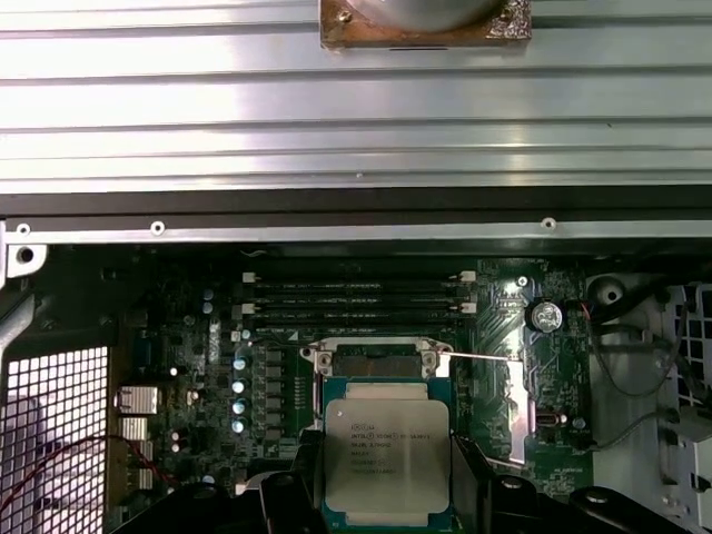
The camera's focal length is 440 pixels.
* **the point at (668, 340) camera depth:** 12 inches
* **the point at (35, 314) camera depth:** 7 inches
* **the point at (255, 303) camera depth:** 12 inches
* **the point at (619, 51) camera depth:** 13 inches
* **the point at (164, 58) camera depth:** 13 inches
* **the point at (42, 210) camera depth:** 6 inches
